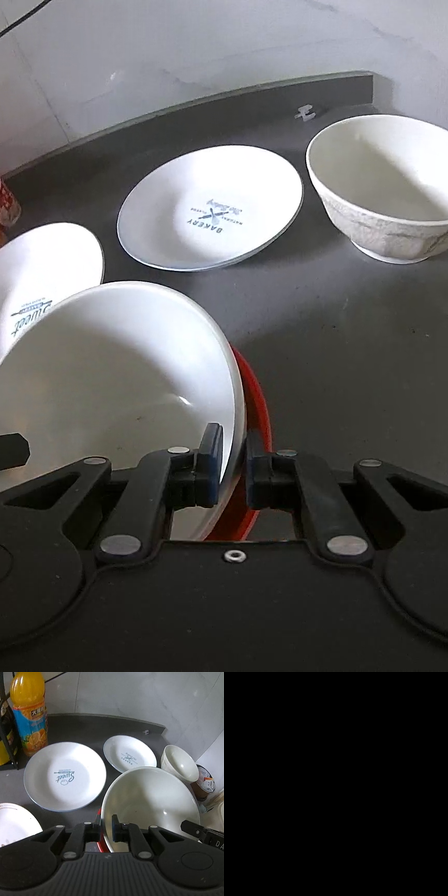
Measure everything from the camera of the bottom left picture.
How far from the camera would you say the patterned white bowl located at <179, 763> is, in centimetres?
roughly 45.2 centimetres
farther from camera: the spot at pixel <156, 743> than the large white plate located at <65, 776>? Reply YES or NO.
YES
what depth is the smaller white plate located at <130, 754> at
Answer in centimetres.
roughly 43.7 centimetres
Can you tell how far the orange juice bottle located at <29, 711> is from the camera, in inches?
roughly 8.2 inches
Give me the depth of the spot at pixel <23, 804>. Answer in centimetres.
roughly 26.1 centimetres
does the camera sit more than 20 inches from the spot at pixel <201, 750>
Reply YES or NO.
YES
